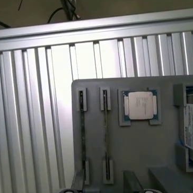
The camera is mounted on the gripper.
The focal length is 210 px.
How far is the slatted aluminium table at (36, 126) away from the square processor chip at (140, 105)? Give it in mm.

171 mm

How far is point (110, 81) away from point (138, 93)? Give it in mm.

47 mm

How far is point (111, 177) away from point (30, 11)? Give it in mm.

1171 mm

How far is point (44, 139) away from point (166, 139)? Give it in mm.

196 mm

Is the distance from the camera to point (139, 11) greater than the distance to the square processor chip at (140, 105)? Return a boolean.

True

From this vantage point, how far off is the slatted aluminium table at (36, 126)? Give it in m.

0.34 m

